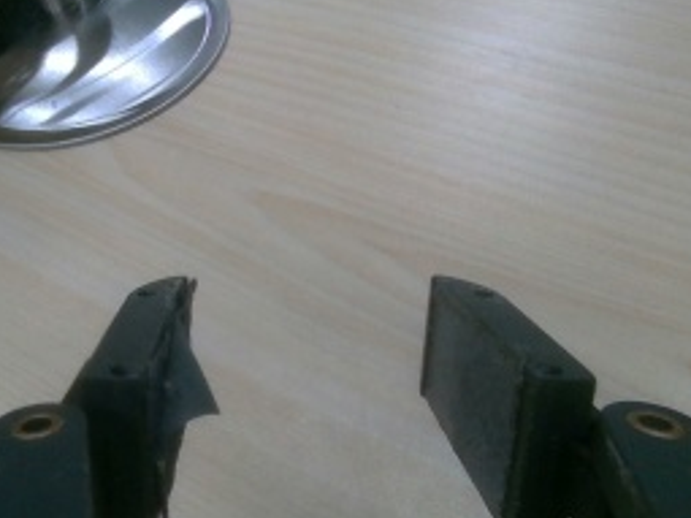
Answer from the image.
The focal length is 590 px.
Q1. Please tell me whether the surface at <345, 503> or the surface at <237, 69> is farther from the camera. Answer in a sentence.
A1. When the surface at <345, 503> and the surface at <237, 69> are compared by camera distance, the farther is the surface at <237, 69>.

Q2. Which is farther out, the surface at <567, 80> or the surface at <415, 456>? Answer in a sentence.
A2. Out of the surface at <567, 80> and the surface at <415, 456>, the one further from the camera is the surface at <567, 80>.

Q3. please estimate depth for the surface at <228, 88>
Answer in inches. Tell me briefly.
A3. The camera depth at the surface at <228, 88> is 10.1 inches.

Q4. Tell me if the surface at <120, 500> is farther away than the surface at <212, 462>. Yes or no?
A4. No

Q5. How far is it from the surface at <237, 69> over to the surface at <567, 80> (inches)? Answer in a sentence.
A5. In the real scene, the surface at <237, 69> and the surface at <567, 80> are separated by 5.4 inches, point to point.

